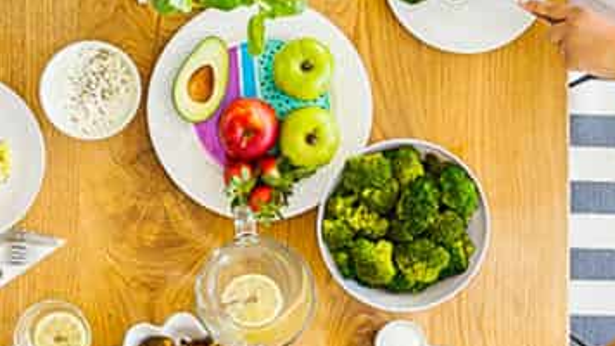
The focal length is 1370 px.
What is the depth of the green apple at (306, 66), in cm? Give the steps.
Edge pixels: (304, 37), (304, 103)
Actual size ≈ 9.8 cm
Size in the image = 103 - 37 = 66 px
Depth = focal length · actual size / size in the image = 1370 · 9.8 / 66 = 203.4 cm
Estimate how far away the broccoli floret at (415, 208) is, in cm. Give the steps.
Edge pixels: (417, 177), (417, 239)
Actual size ≈ 9.0 cm
Size in the image = 239 - 177 = 62 px
Depth = focal length · actual size / size in the image = 1370 · 9.0 / 62 = 198.9 cm
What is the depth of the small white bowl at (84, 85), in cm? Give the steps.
Edge pixels: (38, 91), (142, 91)
Actual size ≈ 15.8 cm
Size in the image = 142 - 38 = 104 px
Depth = focal length · actual size / size in the image = 1370 · 15.8 / 104 = 208.1 cm
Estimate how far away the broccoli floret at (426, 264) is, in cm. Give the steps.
Edge pixels: (395, 263), (450, 263)
Actual size ≈ 8.1 cm
Size in the image = 450 - 395 = 55 px
Depth = focal length · actual size / size in the image = 1370 · 8.1 / 55 = 201.8 cm
